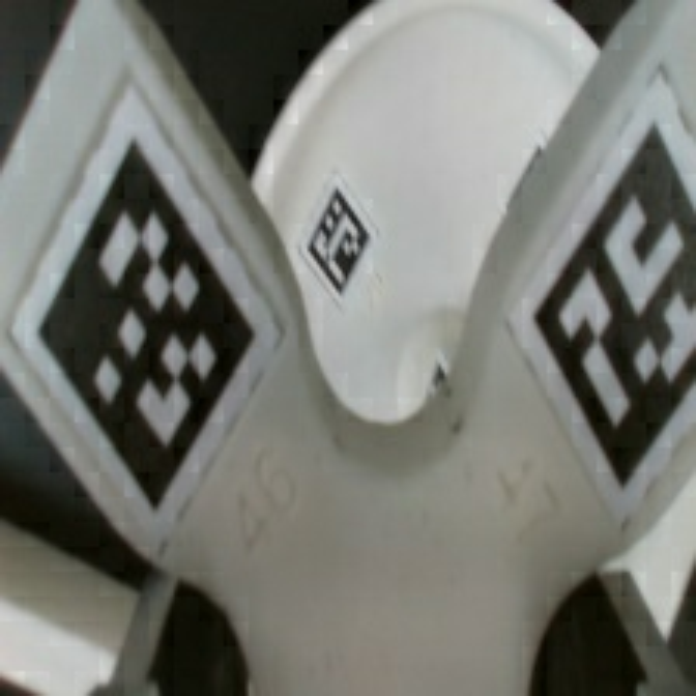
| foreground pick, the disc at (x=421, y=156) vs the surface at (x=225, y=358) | surface at (x=225, y=358) |
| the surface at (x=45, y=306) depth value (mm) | 61 |
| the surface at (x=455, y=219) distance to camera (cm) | 21.8 |
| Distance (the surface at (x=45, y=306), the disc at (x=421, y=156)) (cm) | 17.2 |
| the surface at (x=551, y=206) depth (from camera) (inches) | 2.4 |
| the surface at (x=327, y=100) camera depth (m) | 0.199 |
